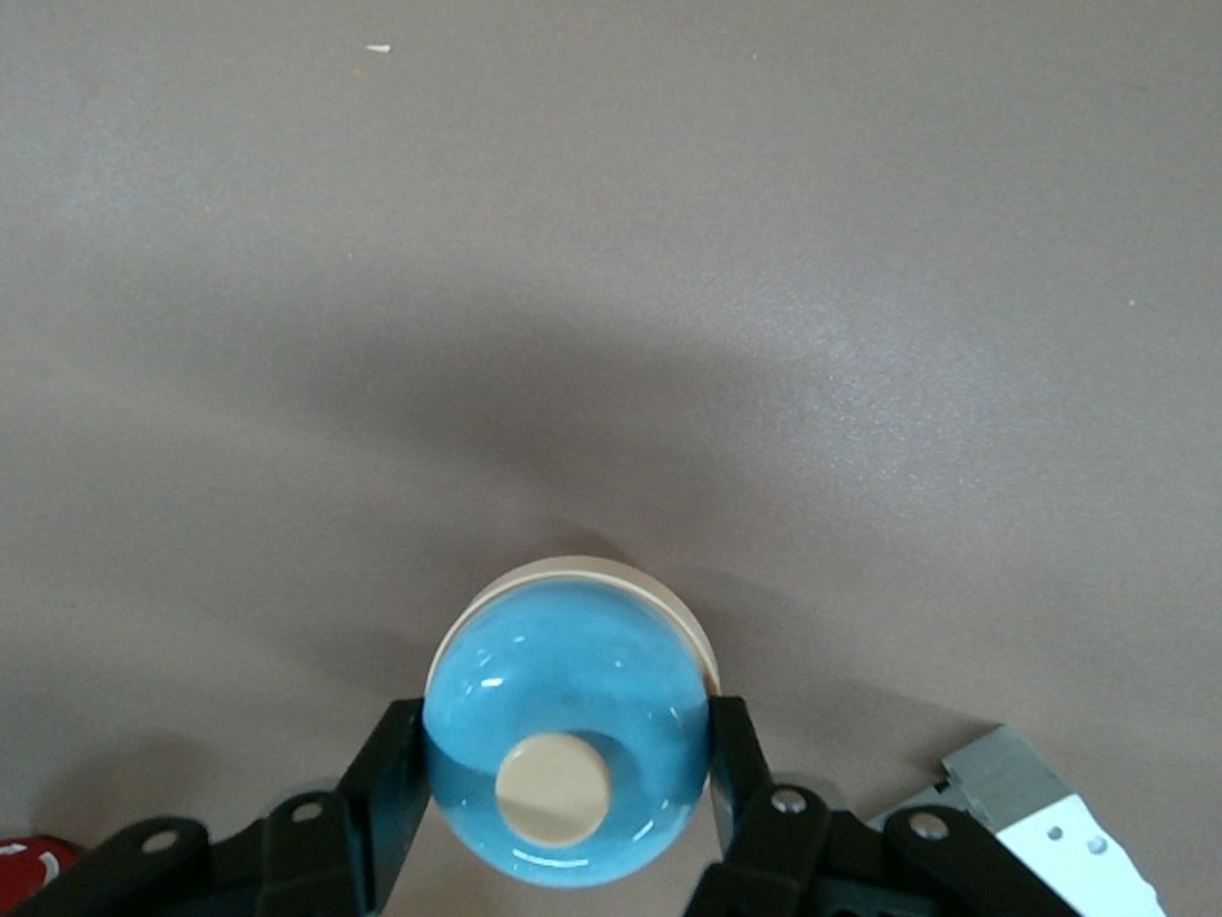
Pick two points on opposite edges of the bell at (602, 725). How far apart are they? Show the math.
Actual size ≈ 5.5 cm
Edges: (424, 704), (706, 738)
Apparent size = √((706 − 424)² + (738 − 704)²) = 284 px
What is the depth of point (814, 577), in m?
0.195
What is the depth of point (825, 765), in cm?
20.0
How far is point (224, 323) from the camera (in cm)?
20.1
